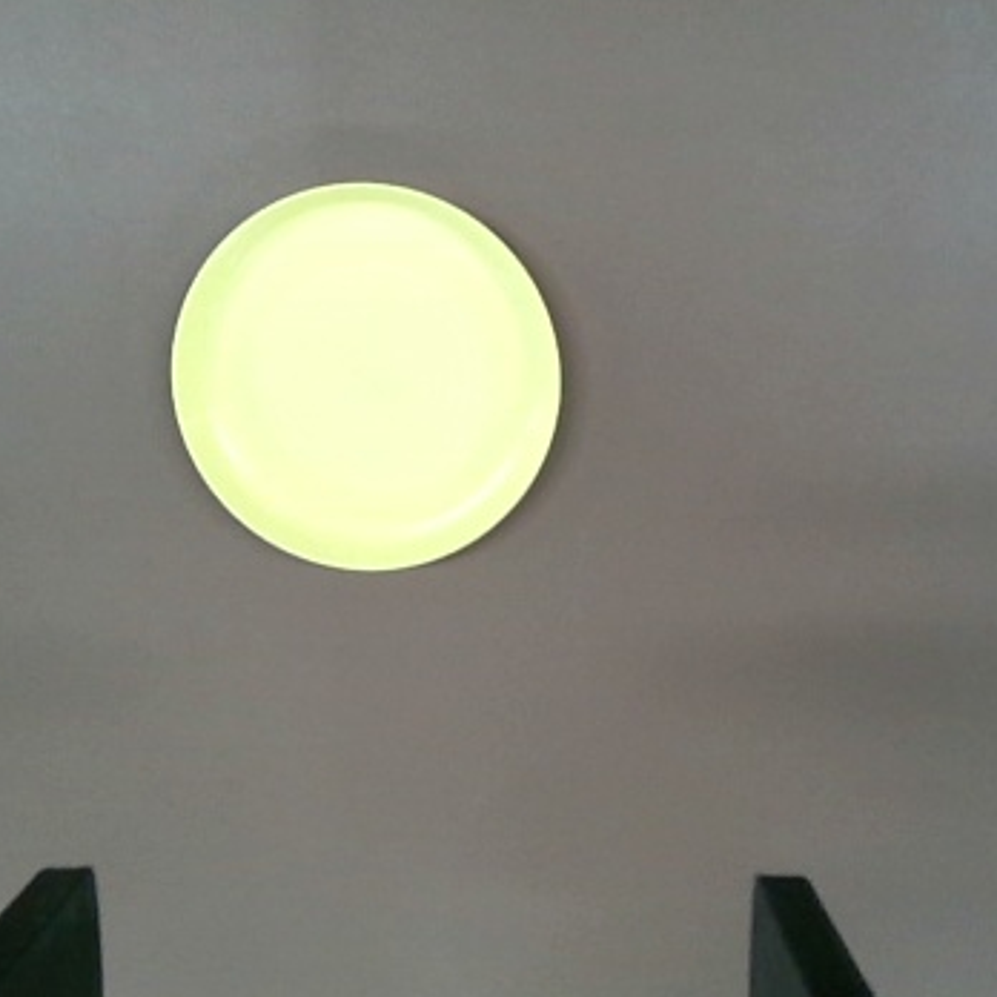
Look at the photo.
Can you estimate how wide the yellow plate actually is?
18.4 cm
